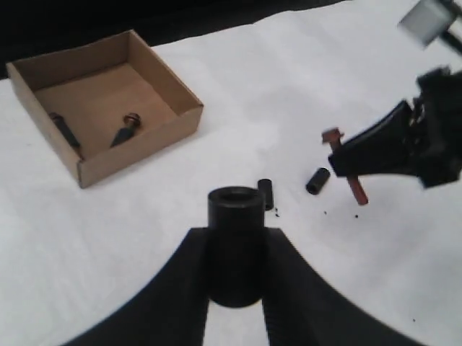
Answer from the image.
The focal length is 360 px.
Which way should the camera pan to bring the copper bolt near (333, 140) to the middle of the frame: left or right? Answer: right
Could the gripper sweep through the whole left half of the photo and hit the box near (95, 83)? Answer: yes
In photo terms, if a rope tied to the box near (95, 83) is pulled rightwards, does the box near (95, 83) move away from the centre or toward the centre? Answer: toward the centre
If the copper bolt near (333, 140) gets towed away from the middle of the image, which side goes first, left or right? Answer: right
